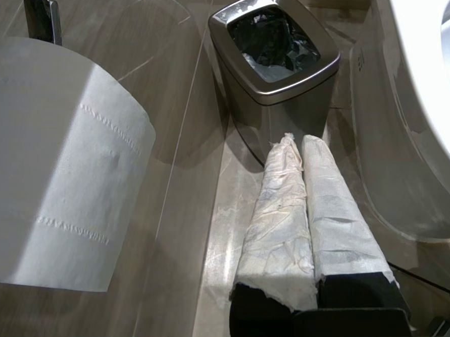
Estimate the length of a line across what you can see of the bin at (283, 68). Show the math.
Physical size ≈ 22.0 cm
Opposite edges: (225, 90), (337, 49)
Size in pixels = √((337 − 225)² + (90 − 49)²) = 119 px
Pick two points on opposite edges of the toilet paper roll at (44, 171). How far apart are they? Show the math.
Physical size ≈ 9.9 cm
Opposite edges: (33, 285), (58, 46)
Size in pixels = √((58 − 33)² + (285 − 46)²) = 240 px
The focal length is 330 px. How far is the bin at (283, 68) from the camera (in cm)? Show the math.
Depth = focal length × physical size ÷ size in pixels = 330 × 22.0 ÷ 119 = 61.0 cm
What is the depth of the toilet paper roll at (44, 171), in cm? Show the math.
Depth = focal length × physical size ÷ size in pixels = 330 × 9.9 ÷ 240 = 13.6 cm
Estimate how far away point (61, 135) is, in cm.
13.4
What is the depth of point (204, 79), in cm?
58.3
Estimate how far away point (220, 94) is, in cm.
70.3
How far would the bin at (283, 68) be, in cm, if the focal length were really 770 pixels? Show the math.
Depth = focal length × physical size ÷ size in pixels = 770 × 22.0 ÷ 119 = 142.4 cm
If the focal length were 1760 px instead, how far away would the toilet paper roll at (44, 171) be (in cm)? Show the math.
Depth = focal length × physical size ÷ size in pixels = 1760 × 9.9 ÷ 240 = 72.6 cm
